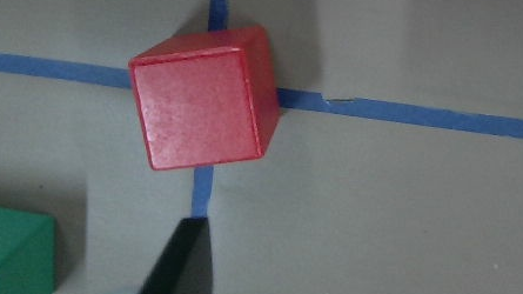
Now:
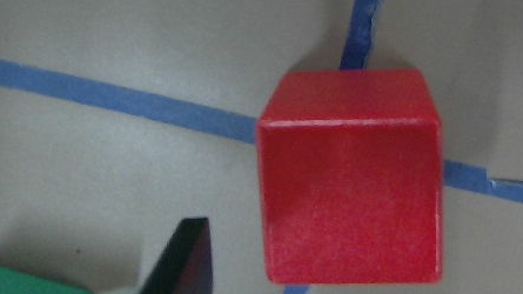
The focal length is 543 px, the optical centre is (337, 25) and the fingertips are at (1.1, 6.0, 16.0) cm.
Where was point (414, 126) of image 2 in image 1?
[231, 52]
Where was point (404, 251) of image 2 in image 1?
[236, 139]
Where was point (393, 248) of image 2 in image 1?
[229, 138]
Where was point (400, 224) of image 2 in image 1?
[232, 121]
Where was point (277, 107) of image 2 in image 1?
[147, 53]
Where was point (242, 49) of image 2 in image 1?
[138, 24]
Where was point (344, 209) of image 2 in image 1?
[194, 115]
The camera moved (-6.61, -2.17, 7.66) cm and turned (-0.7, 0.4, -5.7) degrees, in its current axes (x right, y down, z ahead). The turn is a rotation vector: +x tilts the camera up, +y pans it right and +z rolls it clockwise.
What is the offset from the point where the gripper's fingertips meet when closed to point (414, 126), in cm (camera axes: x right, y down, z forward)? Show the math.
In image 1: (231, 52)
Lens distortion: small
With the camera's turn undone = (231, 52) rotated by (0.7, -0.4, 5.7) degrees = (225, 35)
Shift in x = 225 - 414 = -189 px
Pixels from centre = 225 - 337 = -112 px
Depth = (focal length * move right - pixels from centre * move ahead) / shift = (543 * (-6.61) - (-112) * 7.66) / (-189) = (-3589.23 - (-857.92)) / (-189) = -2731.31 / (-189) = 14.5 cm
Right of the camera = (x - centre x) * depth / focal length = (414 - 337) * 14.5 / 543 = 2.1 cm
Down from the camera = (y - centre y) * depth / focal length = (126 - 25) * 14.5 / 543 = 2.7 cm
From the fingertips = (right, down, depth) - fingertips = (2.1, 2.7, 14.5) - (1.1, 6.0, 16.0) = (1.0, -3.3, -1.5) cm
Would the fingertips close on that exact spot? no
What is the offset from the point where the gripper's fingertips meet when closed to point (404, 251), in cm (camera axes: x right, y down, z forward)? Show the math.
In image 1: (236, 139)
Lens distortion: small
With the camera's turn undone = (236, 139) rotated by (0.7, -0.4, 5.7) degrees = (222, 121)
Shift in x = 222 - 404 = -182 px
Pixels from centre = 222 - 337 = -115 px
Depth = (focal length * move right - pixels from centre * move ahead) / shift = (543 * (-6.61) - (-115) * 7.66) / (-182) = (-3589.23 - (-880.9)) / (-182) = -2708.33 / (-182) = 14.9 cm
Right of the camera = (x - centre x) * depth / focal length = (404 - 337) * 14.9 / 543 = 1.8 cm
Down from the camera = (y - centre y) * depth / focal length = (251 - 25) * 14.9 / 543 = 6.2 cm
From the fingertips = (right, down, depth) - fingertips = (1.8, 6.2, 14.9) - (1.1, 6.0, 16.0) = (0.7, 0.2, -1.1) cm
Would the fingertips close on that exact spot? yes
